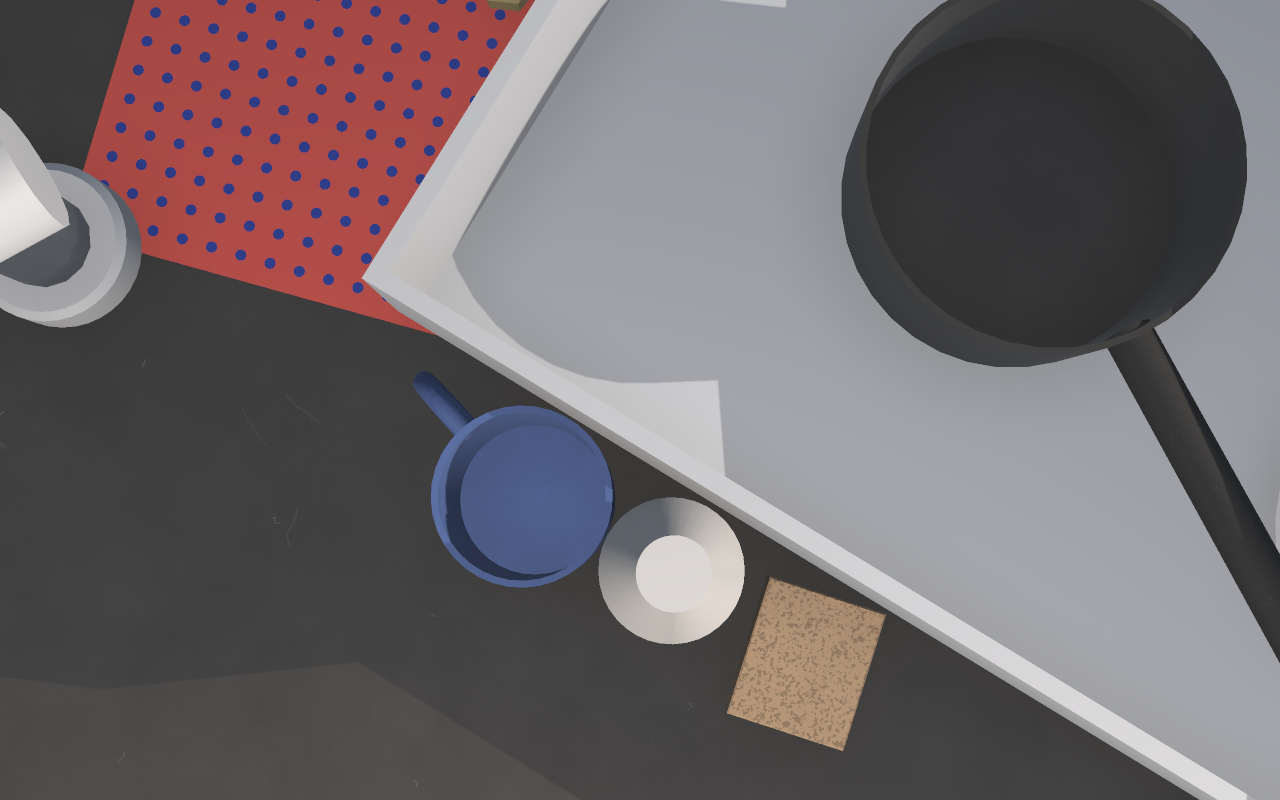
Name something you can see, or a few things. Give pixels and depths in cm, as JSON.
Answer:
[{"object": "box", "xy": [805, 663], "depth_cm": 86.8}, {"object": "mug", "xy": [517, 490], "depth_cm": 89.2}]

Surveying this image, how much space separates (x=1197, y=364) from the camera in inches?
35.28

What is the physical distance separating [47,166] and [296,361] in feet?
0.484

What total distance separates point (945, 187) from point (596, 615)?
268mm

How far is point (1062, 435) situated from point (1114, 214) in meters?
0.111

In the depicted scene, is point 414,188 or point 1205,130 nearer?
point 1205,130

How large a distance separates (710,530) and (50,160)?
1.282 ft

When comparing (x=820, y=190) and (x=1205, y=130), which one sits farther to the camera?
(x=820, y=190)

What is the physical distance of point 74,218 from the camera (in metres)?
0.845

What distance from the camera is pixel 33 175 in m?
0.760

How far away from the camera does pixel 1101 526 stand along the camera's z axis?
0.891m

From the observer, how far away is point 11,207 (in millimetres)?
742

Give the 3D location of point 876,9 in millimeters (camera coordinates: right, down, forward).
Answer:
(116, -192, 908)

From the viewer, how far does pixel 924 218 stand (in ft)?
2.942

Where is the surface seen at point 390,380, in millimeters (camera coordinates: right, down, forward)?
(-122, -10, 900)

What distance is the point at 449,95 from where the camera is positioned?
90.7 centimetres

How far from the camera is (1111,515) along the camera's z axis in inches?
35.08
